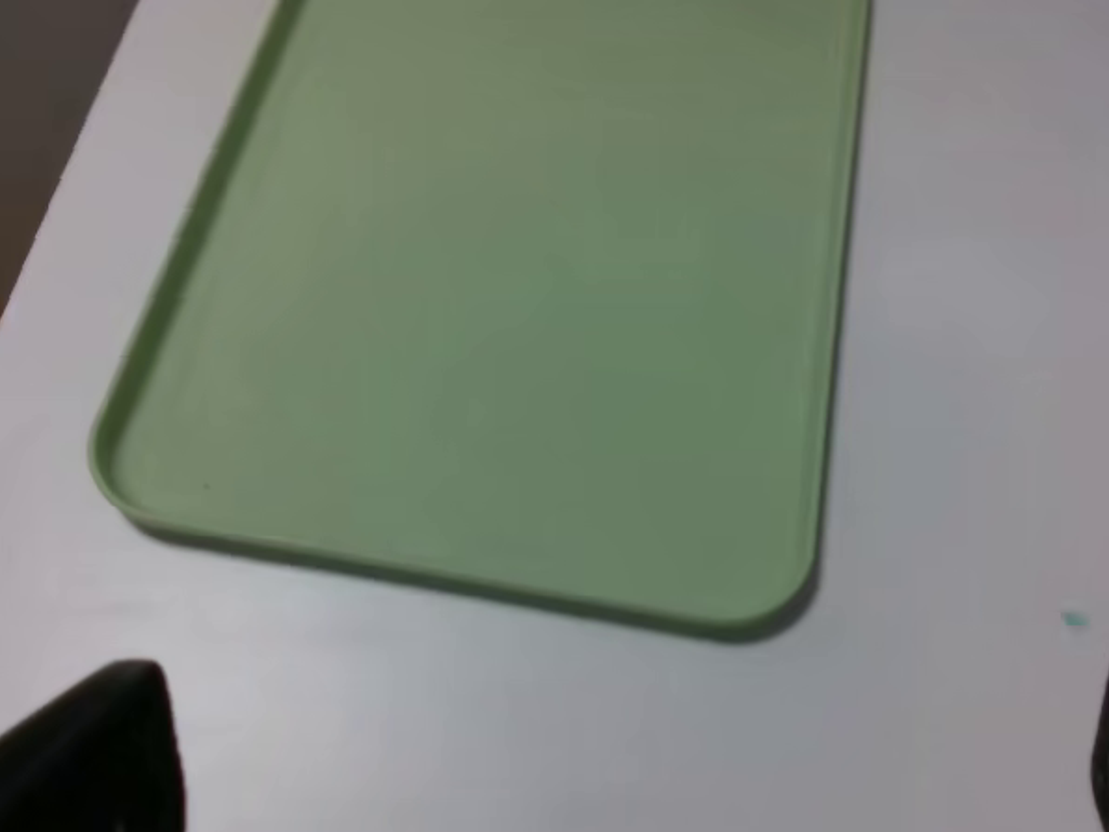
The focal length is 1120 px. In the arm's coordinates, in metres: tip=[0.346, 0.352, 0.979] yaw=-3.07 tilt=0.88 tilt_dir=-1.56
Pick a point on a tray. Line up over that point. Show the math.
Tray: pixel (486, 330)
Going straight down, the gripper lands: below the picture
Error right in the picture ≈ -0.025 m
Error up in the picture ≈ 0.217 m
Picture right, in the arm's axes = (cos(yaw), sin(yaw)) = (cos(-3.07), sin(-3.07)) = (-0.997, -0.072)
Picture up, in the arm's axes = (-sin(yaw), cos(yaw)) = (0.072, -0.997)
Move = error right × picture right + error up × picture up = -0.025 × (-0.997, -0.072) + 0.217 × (0.072, -0.997) = (0.041, -0.215) m
Goal = tip + move = (0.346, 0.352) + (0.041, -0.215) = (0.387, 0.137) m
Length of the move = √(0.041² + (-0.215)²) = 0.219 m
Lined up already (within 0.02 m)? 0.219 ≥ 0.02, so no
